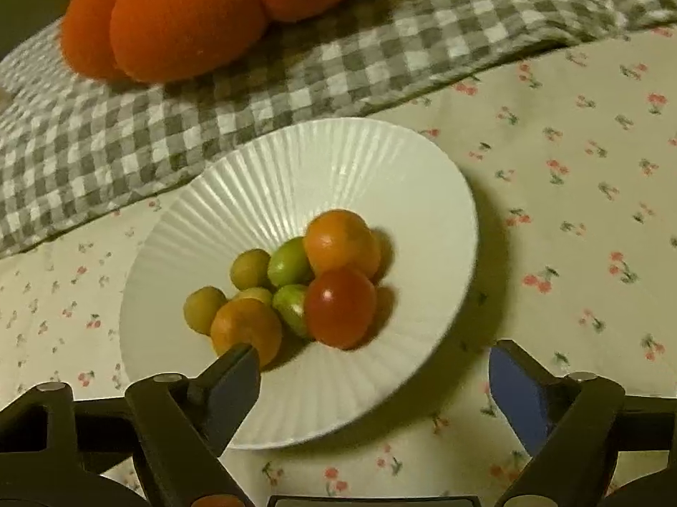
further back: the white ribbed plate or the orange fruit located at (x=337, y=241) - the white ribbed plate
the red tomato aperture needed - 3.4 centimetres
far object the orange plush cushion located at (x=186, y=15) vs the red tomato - the orange plush cushion
